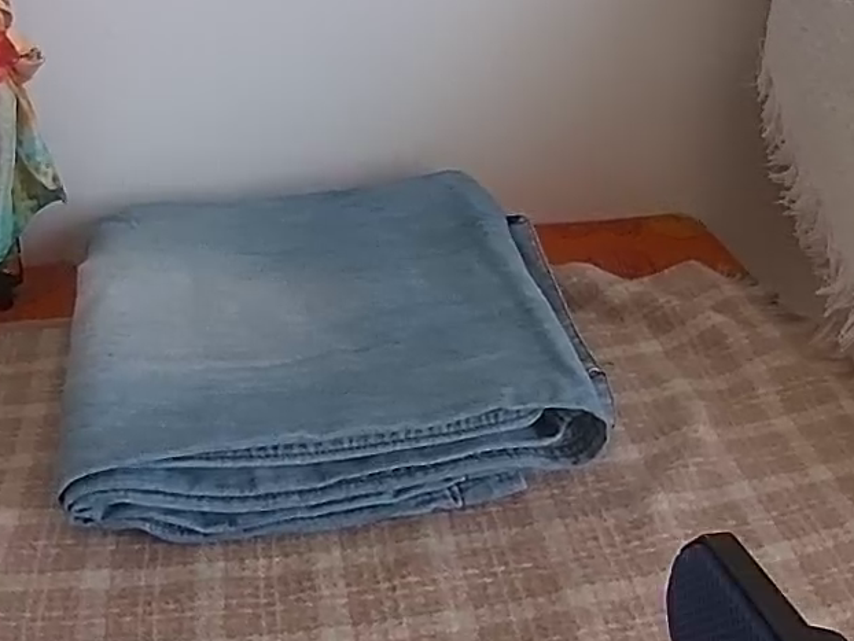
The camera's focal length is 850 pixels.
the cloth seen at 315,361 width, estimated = 234mm.
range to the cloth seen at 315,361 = 390mm.
